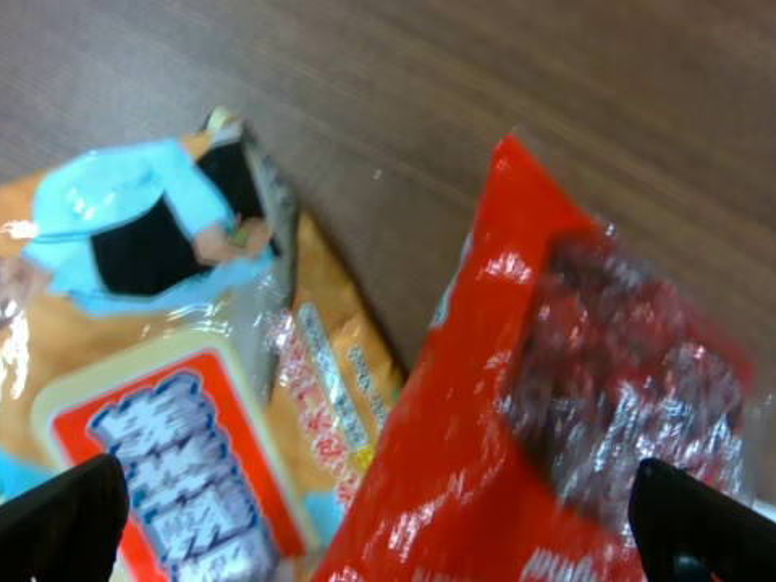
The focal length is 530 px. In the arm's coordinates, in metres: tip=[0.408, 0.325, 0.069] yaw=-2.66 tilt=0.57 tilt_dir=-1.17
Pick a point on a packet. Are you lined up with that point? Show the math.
Packet: pixel (115, 306)
Where the gripper would land: (372, 455)
Offset right in the picture ≈ -0.062 m
Offset up in the picture ≈ 0.035 m
Picture right, in the arm's axes = (cos(yaw), sin(yaw)) = (cos(-2.66), sin(-2.66)) = (-0.886, -0.463)
Picture up, in the arm's axes = (-sin(yaw), cos(yaw)) = (0.463, -0.886)
Move = offset right × picture right + offset up × picture up = -0.062 × (-0.886, -0.463) + 0.035 × (0.463, -0.886) = (0.071, -0.002) m
Goal = tip + move = (0.408, 0.325) + (0.071, -0.002) = (0.479, 0.323) m
Distance to move = √(0.071² + (-0.002)²) = 0.071 m
Lined up (within 0.02 m)? 0.071 ≥ 0.02, so no
